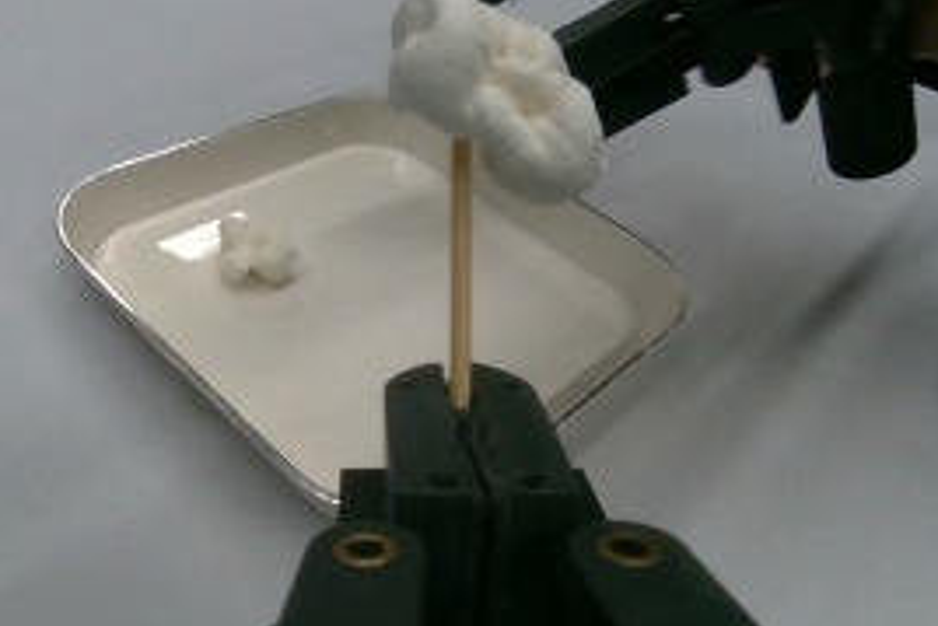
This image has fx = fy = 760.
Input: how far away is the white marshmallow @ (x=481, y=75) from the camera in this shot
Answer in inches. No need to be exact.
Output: about 4 inches
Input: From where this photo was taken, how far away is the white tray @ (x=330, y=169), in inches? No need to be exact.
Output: about 11 inches
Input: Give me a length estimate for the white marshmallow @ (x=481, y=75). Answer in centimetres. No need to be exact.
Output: about 4 centimetres
